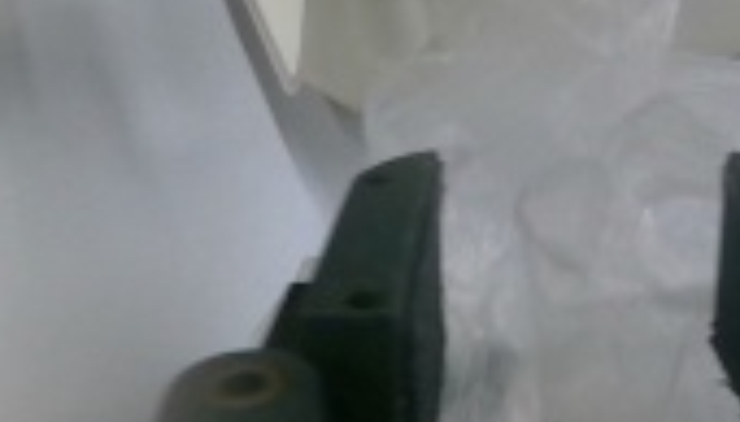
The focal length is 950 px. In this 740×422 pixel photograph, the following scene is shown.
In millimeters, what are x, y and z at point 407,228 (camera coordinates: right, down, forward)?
(4, 2, 88)

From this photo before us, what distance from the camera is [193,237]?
29.3 cm

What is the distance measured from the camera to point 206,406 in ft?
0.22

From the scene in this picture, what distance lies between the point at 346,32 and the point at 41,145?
0.434ft

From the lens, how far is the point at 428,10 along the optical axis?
9.38 inches

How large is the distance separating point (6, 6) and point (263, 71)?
0.400ft

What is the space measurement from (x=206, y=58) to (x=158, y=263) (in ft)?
0.31

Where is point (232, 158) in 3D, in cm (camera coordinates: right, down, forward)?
(-4.3, -1.7, 31.3)

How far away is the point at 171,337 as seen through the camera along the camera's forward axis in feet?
0.88

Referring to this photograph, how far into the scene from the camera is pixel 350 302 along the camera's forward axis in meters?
0.08

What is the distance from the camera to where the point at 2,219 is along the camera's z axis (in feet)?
1.02

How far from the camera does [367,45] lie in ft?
0.81

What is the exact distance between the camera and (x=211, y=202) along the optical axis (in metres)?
0.30

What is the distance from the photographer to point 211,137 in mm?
321

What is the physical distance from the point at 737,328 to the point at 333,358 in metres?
0.04

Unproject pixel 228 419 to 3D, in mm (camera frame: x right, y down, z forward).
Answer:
(-9, 14, 66)
